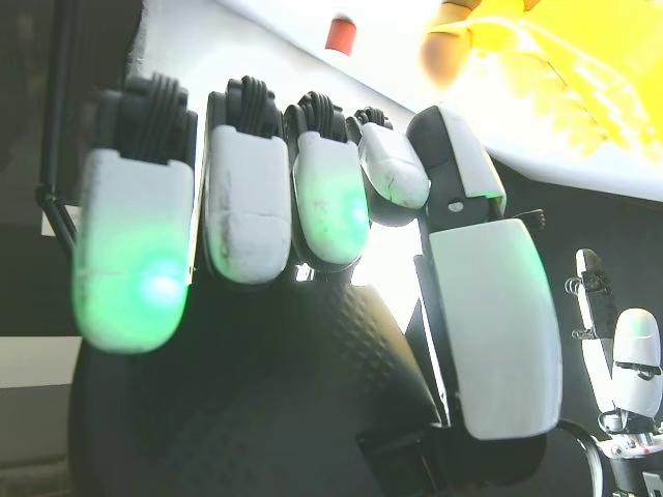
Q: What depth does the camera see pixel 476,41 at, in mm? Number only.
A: 262
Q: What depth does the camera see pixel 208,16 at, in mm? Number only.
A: 387
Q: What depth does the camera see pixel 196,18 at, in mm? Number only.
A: 382
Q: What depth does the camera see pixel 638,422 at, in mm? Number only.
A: 298
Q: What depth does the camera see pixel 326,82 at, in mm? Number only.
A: 481
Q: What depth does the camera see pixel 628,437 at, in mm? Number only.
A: 301
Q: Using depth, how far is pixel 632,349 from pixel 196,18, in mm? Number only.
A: 596
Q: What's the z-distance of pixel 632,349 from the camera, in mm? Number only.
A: 303
